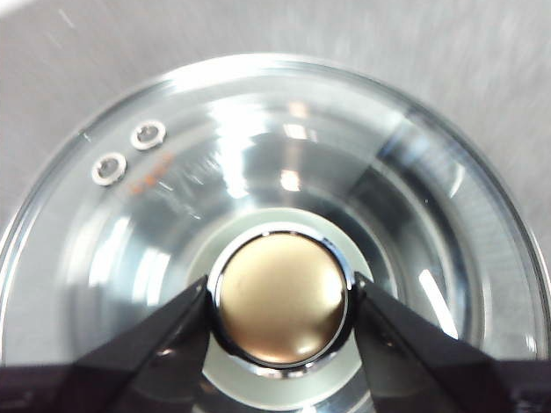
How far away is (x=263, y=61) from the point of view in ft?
0.612

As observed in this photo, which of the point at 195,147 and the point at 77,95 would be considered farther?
the point at 77,95

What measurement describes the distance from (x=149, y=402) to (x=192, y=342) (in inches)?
0.90

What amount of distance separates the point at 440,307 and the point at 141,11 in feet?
1.527

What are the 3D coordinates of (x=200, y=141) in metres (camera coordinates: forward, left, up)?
(0.178, 0.033, 0.029)

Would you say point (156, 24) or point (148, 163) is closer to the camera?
point (148, 163)

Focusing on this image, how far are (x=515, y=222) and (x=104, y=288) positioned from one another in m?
0.171

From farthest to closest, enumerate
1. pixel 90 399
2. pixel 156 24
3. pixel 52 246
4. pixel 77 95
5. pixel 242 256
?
1. pixel 156 24
2. pixel 77 95
3. pixel 52 246
4. pixel 242 256
5. pixel 90 399

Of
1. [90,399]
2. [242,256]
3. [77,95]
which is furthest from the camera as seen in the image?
[77,95]

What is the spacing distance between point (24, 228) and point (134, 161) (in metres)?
0.050

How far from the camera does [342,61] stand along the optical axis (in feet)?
1.473

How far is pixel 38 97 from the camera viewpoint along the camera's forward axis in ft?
1.435

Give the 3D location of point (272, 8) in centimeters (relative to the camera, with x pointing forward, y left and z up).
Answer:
(47.3, 0.3, 23.4)

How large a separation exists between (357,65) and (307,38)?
0.067m

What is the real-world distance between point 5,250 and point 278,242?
4.53 inches

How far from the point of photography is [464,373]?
0.063m

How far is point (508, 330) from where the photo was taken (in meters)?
0.158

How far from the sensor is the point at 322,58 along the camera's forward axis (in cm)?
45.0

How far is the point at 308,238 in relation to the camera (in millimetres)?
114

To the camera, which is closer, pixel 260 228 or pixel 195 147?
pixel 260 228

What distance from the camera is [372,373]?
10.6cm

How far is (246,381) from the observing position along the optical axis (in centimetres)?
12.0

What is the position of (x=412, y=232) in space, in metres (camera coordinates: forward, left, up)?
(0.175, -0.060, -0.011)
